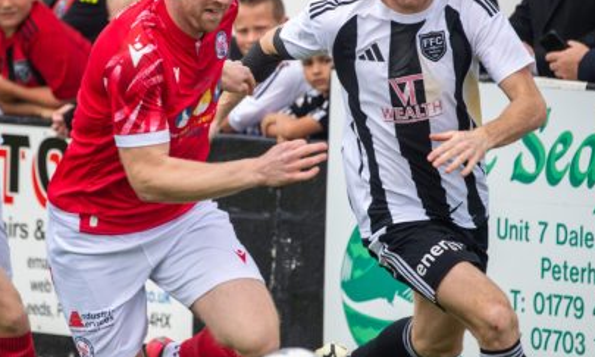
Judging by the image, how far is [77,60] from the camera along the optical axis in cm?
1627

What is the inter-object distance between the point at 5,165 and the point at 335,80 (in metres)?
2.60

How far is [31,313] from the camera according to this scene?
53.4 feet

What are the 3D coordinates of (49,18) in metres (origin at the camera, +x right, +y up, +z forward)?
(-1.47, 0.95, 16.25)

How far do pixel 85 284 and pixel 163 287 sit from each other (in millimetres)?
356

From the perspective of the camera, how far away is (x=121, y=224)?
1130cm

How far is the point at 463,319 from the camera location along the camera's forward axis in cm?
1141

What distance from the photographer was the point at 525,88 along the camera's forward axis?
11.4 meters

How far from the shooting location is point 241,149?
15.4m

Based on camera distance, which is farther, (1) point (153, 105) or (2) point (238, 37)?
(2) point (238, 37)

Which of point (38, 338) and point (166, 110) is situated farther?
point (38, 338)

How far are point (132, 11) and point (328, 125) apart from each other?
4.15 meters

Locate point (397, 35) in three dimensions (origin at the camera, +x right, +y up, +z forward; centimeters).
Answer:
(43, 62, 1193)

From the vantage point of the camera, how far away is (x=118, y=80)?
10.4m

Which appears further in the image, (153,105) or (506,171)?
(506,171)

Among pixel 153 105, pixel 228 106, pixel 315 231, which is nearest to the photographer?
pixel 153 105

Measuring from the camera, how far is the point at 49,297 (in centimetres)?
1615

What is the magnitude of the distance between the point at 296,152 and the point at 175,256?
192 cm

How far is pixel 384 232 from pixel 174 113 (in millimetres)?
1721

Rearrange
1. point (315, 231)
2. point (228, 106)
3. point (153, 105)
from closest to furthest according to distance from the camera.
point (153, 105), point (228, 106), point (315, 231)

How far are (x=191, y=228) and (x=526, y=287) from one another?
9.67 feet

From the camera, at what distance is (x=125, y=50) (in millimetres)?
10497

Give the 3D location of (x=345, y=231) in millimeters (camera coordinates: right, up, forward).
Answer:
(261, -285, 14807)
